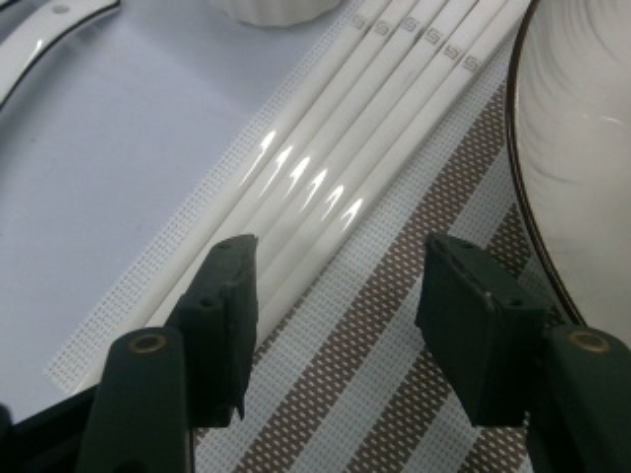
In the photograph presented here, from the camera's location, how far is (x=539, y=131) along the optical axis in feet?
0.38

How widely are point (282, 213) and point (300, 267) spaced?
0.055ft

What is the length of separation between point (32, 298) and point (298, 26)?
0.12m

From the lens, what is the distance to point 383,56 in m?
0.14

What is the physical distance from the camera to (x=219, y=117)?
141 millimetres

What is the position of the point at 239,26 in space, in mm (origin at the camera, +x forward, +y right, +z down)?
(151, -27, -75)

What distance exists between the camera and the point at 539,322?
0.07 m

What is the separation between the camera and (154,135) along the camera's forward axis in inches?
5.50

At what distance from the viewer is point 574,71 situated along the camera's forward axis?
126 mm

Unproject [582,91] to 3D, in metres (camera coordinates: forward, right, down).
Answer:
(0.127, 0.078, -0.042)

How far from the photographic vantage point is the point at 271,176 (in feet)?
0.43

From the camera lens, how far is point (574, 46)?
0.410ft

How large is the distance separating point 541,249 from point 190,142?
0.346 ft

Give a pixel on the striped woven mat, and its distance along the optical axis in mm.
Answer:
(377, 326), 118 mm

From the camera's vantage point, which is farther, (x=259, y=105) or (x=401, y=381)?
(x=259, y=105)

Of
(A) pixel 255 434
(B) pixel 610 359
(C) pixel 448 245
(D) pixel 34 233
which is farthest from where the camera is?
(D) pixel 34 233

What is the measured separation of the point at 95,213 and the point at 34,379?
5.1 centimetres

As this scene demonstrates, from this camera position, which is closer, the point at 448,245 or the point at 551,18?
the point at 448,245
